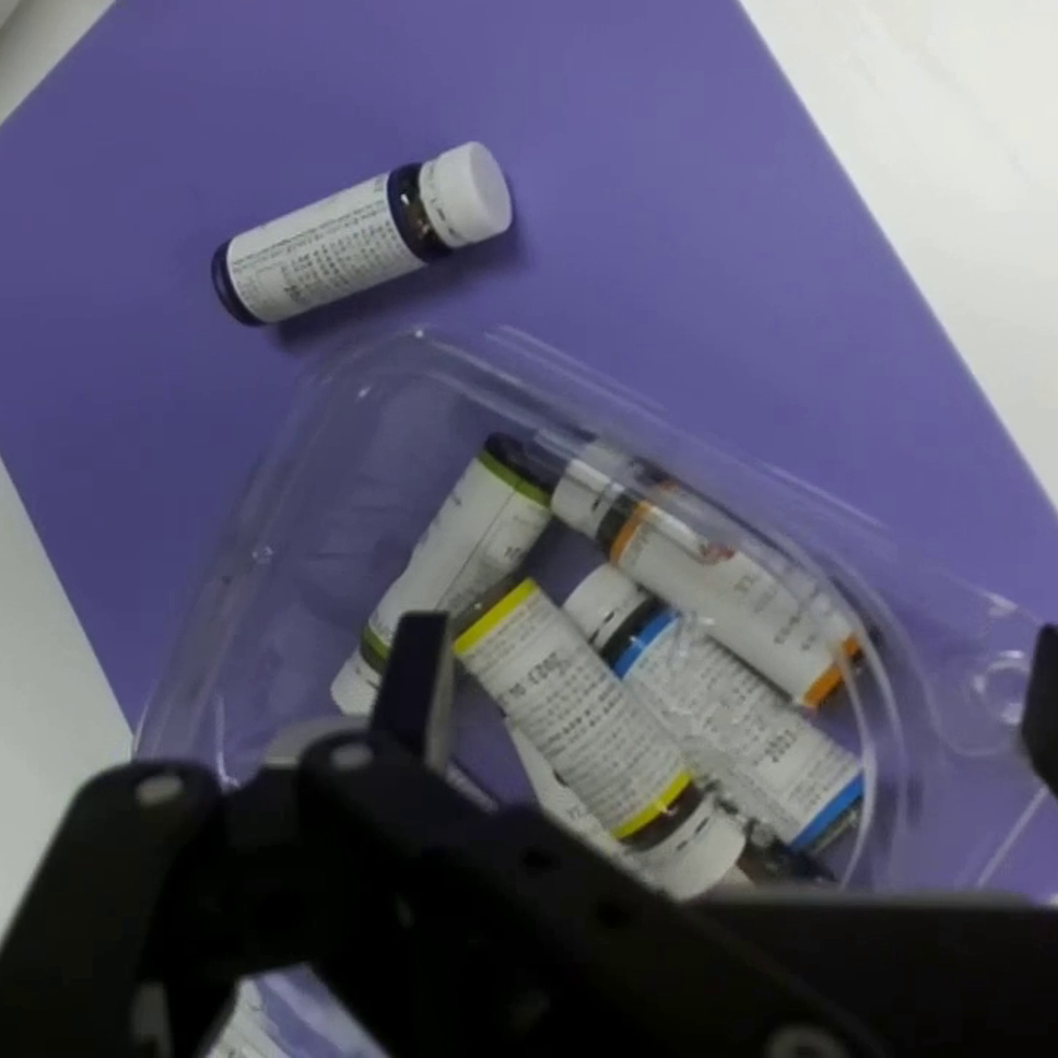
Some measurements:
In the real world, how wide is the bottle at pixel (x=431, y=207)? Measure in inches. 0.9 inches
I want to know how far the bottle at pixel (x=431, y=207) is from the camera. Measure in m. 0.262 metres
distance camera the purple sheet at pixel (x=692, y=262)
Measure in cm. 25.8 centimetres
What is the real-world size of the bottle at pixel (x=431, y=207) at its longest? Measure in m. 0.083 metres
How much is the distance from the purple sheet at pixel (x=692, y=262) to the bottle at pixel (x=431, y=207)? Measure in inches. 2.6 inches
